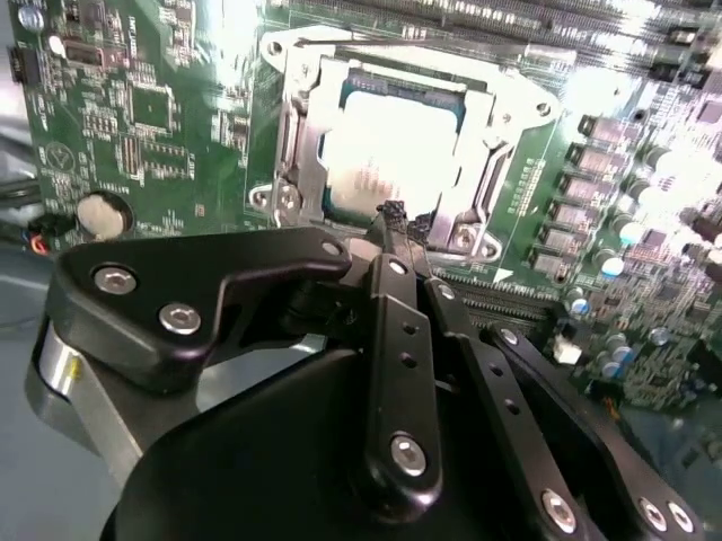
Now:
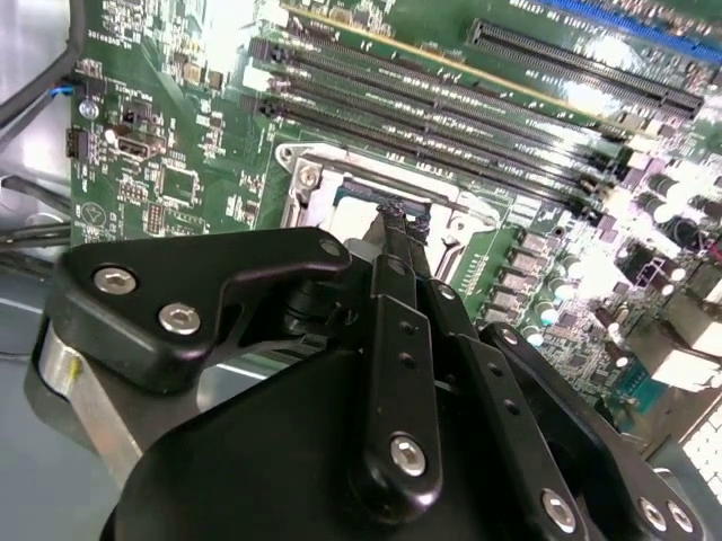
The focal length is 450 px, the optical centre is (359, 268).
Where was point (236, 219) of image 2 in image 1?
[224, 144]
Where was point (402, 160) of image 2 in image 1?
[423, 36]
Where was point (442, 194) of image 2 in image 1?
[479, 80]
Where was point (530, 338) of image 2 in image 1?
[606, 266]
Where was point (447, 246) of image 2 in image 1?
[490, 150]
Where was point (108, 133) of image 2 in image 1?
[53, 39]
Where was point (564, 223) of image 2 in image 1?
[647, 103]
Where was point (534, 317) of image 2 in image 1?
[609, 238]
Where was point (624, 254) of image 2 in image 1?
out of view
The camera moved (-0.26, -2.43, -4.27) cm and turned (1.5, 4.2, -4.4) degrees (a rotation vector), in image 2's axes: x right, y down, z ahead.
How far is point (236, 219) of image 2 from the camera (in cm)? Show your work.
Same point in image 1: (224, 144)
Lens distortion: small
Without the rotation = (224, 144) rotated by (-1.5, -4.2, 4.4) degrees = (198, 142)
Shift in y = 142 - 219 = -77 px
Pixels from centre = 142 - 268 = -126 px
Depth = (focal length * move down - pixels from centre * move ahead) / shift = (450 * (-2.43) - (-126) * (-4.27)) / (-77) = (-1093.5 - 538.02) / (-77) = -1631.52 / (-77) = 21.2 cm
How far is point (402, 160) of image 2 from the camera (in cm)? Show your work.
Same point in image 1: (423, 36)
Lens distortion: small
Without the rotation = (423, 36) rotated by (-1.5, -4.2, 4.4) degrees = (406, 57)
Shift in y = 57 - 160 = -103 px
Pixels from centre = 57 - 268 = -211 px
Depth = (focal length * move down - pixels from centre * move ahead) / shift = (450 * (-2.43) - (-211) * (-4.27)) / (-103) = (-1093.5 - 900.97) / (-103) = -1994.47 / (-103) = 19.4 cm
